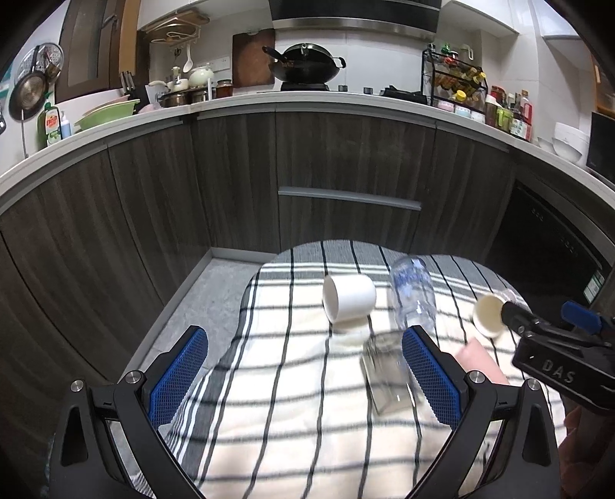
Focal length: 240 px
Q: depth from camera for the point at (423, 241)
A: 37.7 inches
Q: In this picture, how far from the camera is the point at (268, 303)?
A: 14.8 inches
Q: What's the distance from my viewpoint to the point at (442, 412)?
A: 2.4 inches
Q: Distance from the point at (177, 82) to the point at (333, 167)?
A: 45.8 inches
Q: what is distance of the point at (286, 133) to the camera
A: 31.4 inches
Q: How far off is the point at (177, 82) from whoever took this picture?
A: 38.7 inches
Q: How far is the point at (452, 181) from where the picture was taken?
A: 30.4 inches
